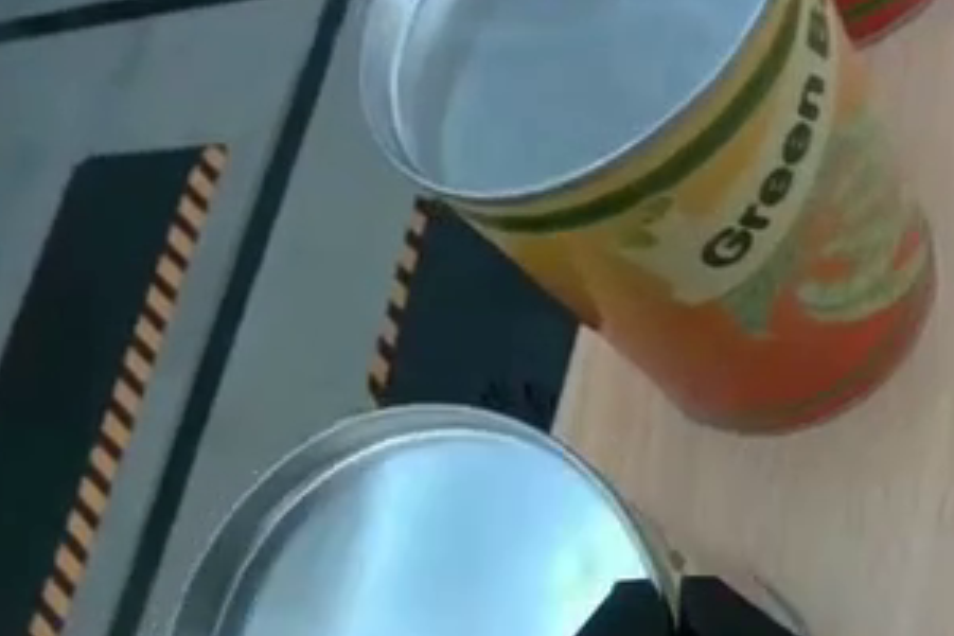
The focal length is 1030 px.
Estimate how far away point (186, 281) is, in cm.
189.1
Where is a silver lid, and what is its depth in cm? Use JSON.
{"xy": [424, 548], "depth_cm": 12.3}
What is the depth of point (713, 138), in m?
0.133
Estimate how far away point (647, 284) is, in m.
0.156
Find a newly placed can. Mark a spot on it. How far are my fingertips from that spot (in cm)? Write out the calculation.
Where the fingertips would meet: pixel (668, 627), depth: about 11.0 cm
Newly placed can: pixel (615, 74), depth: about 13.6 cm
Ahead = object depth - fingertip depth = 13.6 - 11.0 = 2.6 cm
Right of the fingertips: about -0.5 cm
Down from the fingertips: about -6.8 cm
Total distance = sqrt(ahead^2 + right^2 + down^2) = sqrt(2.6^2 + (-0.5)^2 + (-6.8)^2) = 7.3 cm
